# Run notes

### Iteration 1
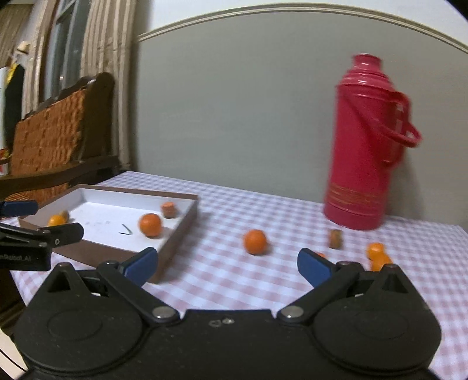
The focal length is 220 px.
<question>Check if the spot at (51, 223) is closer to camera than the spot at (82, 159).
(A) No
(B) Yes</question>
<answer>B</answer>
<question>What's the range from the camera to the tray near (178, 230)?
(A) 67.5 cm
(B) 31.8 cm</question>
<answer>B</answer>
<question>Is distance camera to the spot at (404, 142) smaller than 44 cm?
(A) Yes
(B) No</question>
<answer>A</answer>

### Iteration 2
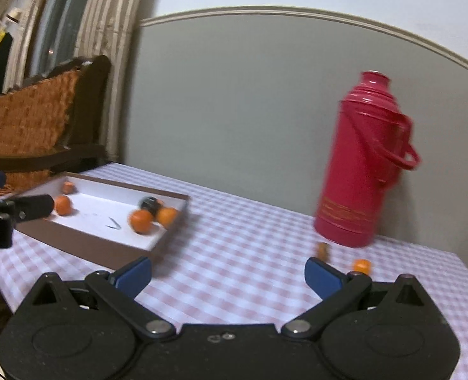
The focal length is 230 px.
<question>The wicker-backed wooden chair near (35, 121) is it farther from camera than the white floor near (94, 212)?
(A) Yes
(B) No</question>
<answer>A</answer>
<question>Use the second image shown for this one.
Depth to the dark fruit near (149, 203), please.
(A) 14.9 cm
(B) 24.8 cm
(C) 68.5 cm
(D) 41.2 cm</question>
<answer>D</answer>
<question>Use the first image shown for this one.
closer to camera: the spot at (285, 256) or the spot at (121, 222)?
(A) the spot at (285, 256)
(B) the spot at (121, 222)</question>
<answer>A</answer>
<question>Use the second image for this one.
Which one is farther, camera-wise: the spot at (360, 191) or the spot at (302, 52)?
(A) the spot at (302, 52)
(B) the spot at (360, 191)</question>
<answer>A</answer>
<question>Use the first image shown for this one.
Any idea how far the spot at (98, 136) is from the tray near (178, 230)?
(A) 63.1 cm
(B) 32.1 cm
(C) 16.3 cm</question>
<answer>A</answer>
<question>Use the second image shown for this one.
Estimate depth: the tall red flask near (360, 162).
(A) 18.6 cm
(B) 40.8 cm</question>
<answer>B</answer>
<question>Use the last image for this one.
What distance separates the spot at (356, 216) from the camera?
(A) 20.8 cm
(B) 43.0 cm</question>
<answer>B</answer>
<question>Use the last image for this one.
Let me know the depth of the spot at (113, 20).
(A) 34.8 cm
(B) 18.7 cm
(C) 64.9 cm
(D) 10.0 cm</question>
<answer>C</answer>
